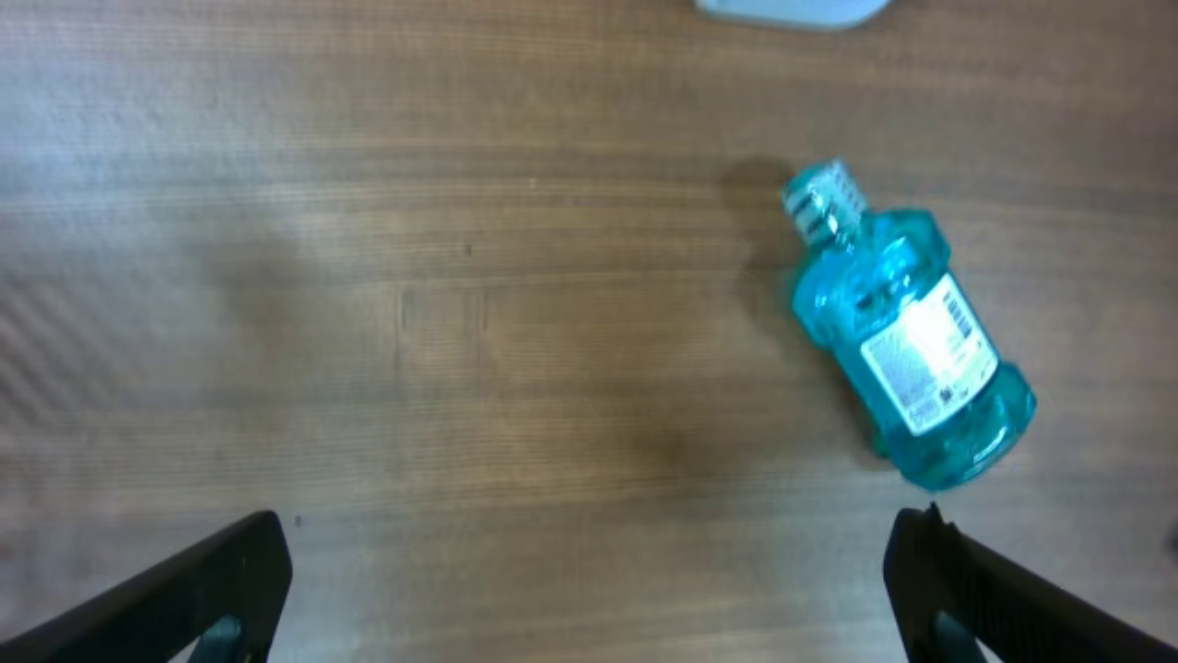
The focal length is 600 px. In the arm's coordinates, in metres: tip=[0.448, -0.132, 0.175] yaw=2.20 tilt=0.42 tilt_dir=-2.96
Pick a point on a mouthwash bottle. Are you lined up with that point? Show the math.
Mouthwash bottle: at (880, 304)
Spot straight below the gripper: (511, 374)
Offset right in the image ≈ 0.164 m
Offset up in the image ≈ 0.034 m
Image right, in the arm's axes = (cos(yaw), sin(yaw)) = (cos(2.20), sin(2.20)) = (-0.589, 0.808)
Image up, in the arm's axes = (-sin(yaw), cos(yaw)) = (-0.808, -0.589)
Move = offset right × image right + offset up × image up = 0.164 × (-0.589, 0.808) + 0.034 × (-0.808, -0.589) = (-0.124, 0.112) m
Target = tip + move = (0.448, -0.132) + (-0.124, 0.112) = (0.324, -0.020) m
Distance to move = √((-0.124)² + 0.112²) = 0.167 m
Lined up (within 0.02 m)? 0.167 ≥ 0.02, so no
